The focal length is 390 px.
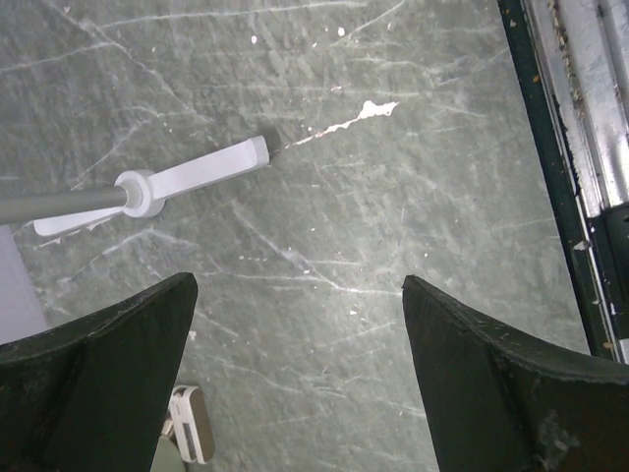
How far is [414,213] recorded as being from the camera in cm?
38.3

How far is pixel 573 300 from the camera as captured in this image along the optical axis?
1.149 ft

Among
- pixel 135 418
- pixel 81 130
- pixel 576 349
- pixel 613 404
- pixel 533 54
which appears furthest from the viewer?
pixel 81 130

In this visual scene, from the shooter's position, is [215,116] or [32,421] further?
[215,116]

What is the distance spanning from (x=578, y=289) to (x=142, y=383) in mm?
375

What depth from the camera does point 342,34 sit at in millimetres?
373

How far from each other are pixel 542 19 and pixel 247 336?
440 millimetres

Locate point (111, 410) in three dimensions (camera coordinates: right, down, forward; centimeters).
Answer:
(-5.1, 4.3, 9.6)

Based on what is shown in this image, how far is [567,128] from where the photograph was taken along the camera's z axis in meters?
0.33

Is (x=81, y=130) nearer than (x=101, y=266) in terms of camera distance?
Yes

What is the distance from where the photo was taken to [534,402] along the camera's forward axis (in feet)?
0.22

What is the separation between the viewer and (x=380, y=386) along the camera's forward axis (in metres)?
0.43

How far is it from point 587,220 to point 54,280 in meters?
0.68

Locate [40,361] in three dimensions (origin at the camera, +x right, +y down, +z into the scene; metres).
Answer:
(-0.050, 0.023, 0.070)

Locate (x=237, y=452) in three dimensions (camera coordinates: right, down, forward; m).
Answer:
(-0.104, 0.291, 0.519)

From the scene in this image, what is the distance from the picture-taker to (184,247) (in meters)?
0.48

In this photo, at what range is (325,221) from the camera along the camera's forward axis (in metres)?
0.41

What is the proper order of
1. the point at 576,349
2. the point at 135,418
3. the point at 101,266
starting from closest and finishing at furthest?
the point at 135,418 → the point at 576,349 → the point at 101,266

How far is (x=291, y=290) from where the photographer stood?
0.45m

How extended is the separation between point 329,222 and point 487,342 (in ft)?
1.09

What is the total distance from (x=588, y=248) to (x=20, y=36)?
71.5cm

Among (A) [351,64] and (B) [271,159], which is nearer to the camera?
(A) [351,64]

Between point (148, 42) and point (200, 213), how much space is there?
0.21m
